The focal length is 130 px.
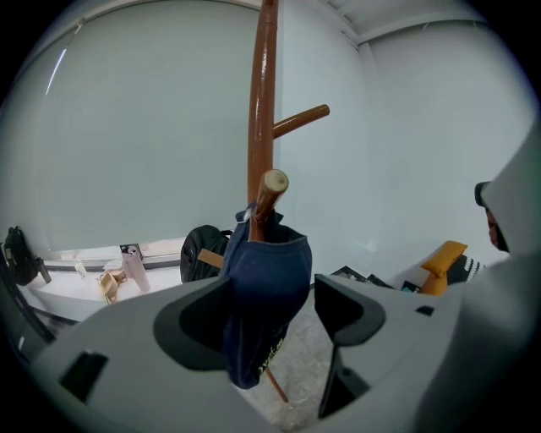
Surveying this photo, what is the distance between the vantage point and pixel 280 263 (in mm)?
87

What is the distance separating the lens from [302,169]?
0.649 metres

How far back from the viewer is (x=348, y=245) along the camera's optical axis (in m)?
1.105

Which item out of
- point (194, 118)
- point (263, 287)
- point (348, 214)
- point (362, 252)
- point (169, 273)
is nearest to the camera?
point (263, 287)

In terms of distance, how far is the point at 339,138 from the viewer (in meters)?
0.714

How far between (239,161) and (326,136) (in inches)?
21.46

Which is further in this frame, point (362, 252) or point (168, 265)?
point (362, 252)

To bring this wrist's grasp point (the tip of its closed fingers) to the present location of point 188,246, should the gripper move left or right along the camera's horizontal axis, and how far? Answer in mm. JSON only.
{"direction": "left", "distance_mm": 418}

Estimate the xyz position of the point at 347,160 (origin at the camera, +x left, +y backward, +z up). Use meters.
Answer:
(-0.540, -0.793, 0.400)

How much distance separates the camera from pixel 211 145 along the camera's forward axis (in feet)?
1.950

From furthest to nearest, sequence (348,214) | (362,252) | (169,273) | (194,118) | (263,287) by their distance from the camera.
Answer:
(362,252)
(348,214)
(169,273)
(194,118)
(263,287)

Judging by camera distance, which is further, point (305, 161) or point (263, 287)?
point (305, 161)

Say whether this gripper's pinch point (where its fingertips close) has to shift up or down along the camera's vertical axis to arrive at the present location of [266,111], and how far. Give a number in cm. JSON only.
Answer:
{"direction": "up", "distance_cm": 17.5}

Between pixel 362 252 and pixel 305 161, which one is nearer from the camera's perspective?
pixel 305 161

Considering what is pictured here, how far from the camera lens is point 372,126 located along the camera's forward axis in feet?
2.804

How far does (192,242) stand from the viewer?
55.0 centimetres

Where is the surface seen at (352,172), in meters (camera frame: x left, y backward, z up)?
(-0.611, -0.848, 0.328)

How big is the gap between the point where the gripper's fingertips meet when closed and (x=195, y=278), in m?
0.525

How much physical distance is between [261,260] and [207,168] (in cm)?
69.1

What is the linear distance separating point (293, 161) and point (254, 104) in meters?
0.532

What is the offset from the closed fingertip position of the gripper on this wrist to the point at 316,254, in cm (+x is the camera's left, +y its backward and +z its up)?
(-32.8, -79.1, -23.2)

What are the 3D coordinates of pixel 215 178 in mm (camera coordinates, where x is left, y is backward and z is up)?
(306, -654, 210)

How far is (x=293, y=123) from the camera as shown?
0.138 m

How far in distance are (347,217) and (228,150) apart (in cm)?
98.2

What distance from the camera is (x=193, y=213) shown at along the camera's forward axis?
64.5cm

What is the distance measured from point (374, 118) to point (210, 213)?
1.607m

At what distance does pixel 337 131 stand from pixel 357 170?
358mm
